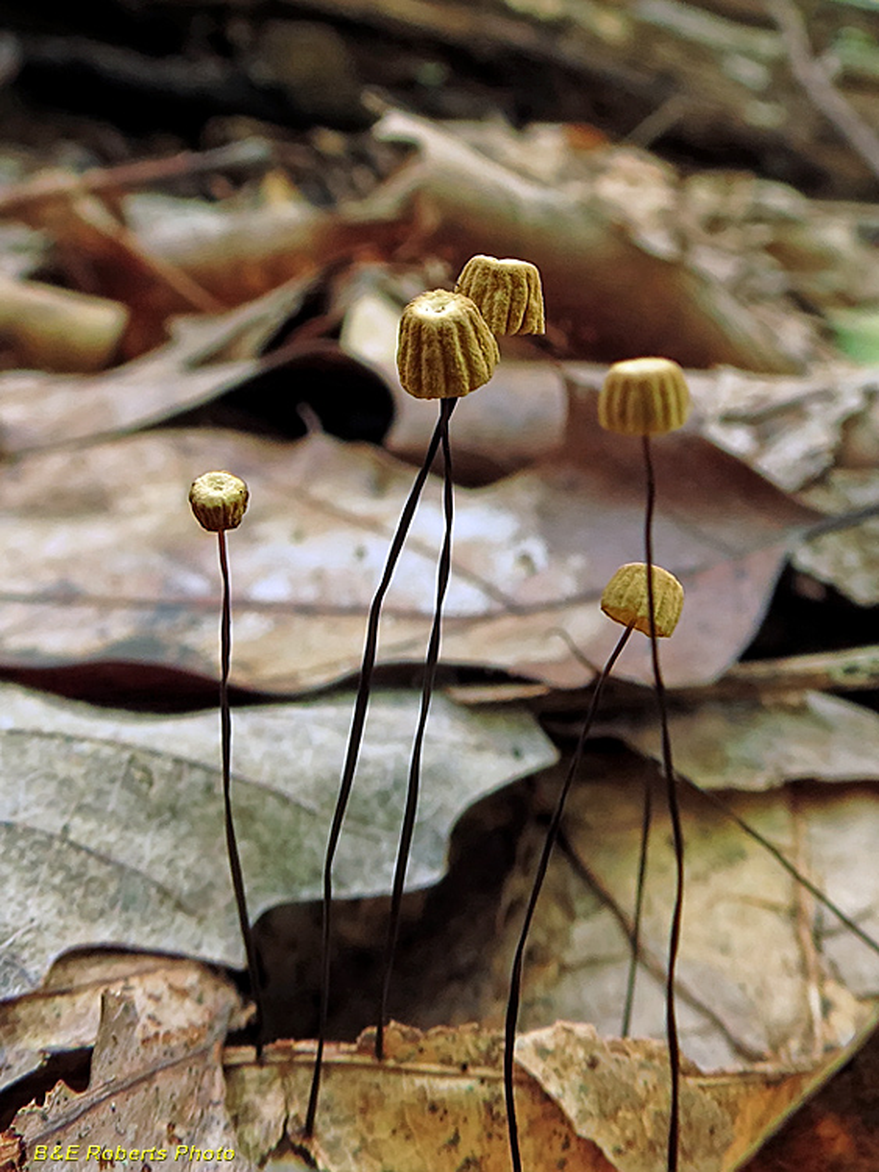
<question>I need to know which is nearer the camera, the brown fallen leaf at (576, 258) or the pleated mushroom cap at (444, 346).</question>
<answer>pleated mushroom cap</answer>
